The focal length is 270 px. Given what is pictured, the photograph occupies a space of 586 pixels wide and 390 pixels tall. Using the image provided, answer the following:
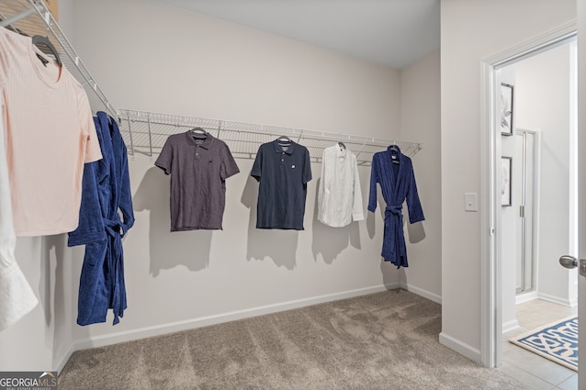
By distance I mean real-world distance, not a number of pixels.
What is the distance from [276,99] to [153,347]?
2340 mm

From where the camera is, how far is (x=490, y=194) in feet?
5.87

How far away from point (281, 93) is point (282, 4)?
720 millimetres

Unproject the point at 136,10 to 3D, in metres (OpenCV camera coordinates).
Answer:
(-1.25, -1.47, 2.16)

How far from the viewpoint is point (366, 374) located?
1.71 m

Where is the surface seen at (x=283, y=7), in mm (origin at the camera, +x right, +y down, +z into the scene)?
(-82, -1580, 2289)

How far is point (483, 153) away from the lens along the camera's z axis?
1.81 metres

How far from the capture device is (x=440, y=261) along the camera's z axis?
114 inches

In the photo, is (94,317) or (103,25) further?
(103,25)

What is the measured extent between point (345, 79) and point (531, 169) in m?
2.26

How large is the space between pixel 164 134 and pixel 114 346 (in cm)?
168

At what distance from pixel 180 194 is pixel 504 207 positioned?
2.70 metres

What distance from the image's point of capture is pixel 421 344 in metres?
2.06

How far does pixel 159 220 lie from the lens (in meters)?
2.22

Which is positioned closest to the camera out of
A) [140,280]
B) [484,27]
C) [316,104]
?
[484,27]

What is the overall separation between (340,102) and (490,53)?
4.72 feet

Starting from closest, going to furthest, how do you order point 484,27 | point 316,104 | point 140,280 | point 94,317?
point 94,317
point 484,27
point 140,280
point 316,104

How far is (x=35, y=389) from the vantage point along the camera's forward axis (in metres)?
1.22

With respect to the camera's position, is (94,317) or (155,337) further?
(155,337)

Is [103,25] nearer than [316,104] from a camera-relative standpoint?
Yes

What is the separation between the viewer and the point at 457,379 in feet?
5.49

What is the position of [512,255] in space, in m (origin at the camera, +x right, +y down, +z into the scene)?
(1.90, 0.53, 2.35)

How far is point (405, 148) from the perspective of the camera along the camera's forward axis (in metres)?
3.22
